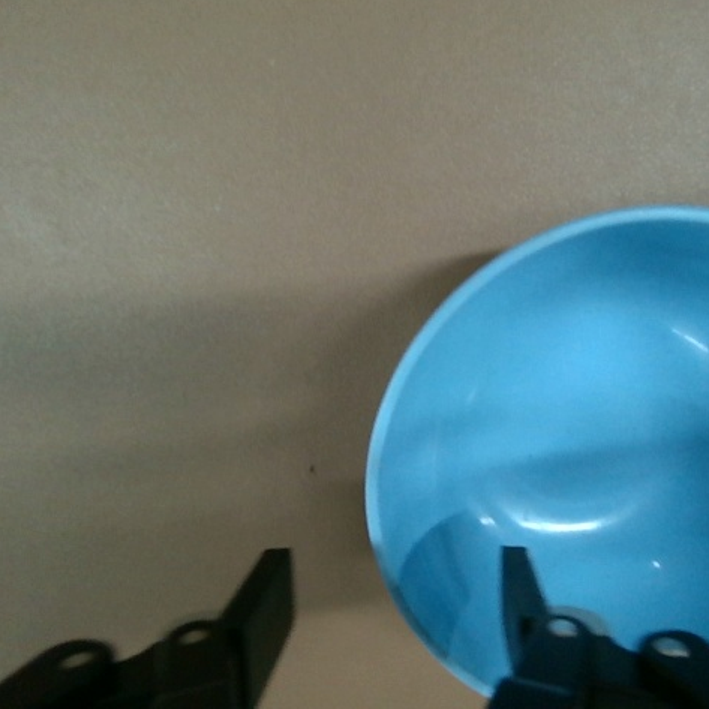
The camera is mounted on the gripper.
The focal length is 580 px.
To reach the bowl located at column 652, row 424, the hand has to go right.
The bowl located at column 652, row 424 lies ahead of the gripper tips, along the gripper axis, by 2 centimeters.
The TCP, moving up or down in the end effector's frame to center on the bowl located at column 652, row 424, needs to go 4 centimeters up.
